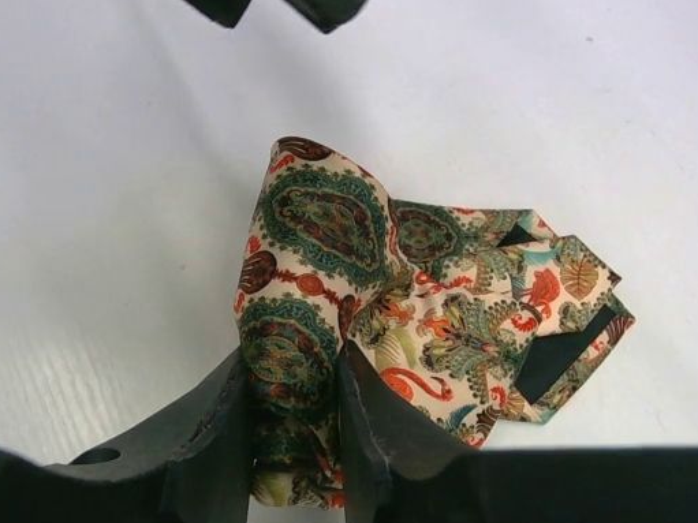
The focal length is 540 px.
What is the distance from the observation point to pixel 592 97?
0.238 metres

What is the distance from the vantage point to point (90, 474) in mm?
61

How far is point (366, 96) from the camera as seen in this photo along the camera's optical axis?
0.225m

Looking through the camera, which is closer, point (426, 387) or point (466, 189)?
point (426, 387)

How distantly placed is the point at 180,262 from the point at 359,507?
0.447 ft

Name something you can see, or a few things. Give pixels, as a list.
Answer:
- tie (424, 295)

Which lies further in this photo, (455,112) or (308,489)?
(455,112)

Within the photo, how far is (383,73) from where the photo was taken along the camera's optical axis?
0.756 ft

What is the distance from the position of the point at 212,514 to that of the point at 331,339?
51mm

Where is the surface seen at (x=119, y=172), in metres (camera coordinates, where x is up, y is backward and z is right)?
(0.034, -0.200, -0.087)

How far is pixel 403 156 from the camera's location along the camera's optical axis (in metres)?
0.217

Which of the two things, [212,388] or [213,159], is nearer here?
[212,388]

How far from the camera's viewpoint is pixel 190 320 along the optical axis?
0.599ft

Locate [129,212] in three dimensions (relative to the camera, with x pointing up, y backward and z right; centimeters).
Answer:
(1.8, -19.5, -8.1)

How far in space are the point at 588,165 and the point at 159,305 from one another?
176 millimetres

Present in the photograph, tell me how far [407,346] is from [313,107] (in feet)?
0.373

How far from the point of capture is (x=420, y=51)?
23.7 centimetres

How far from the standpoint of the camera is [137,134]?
20.7 cm
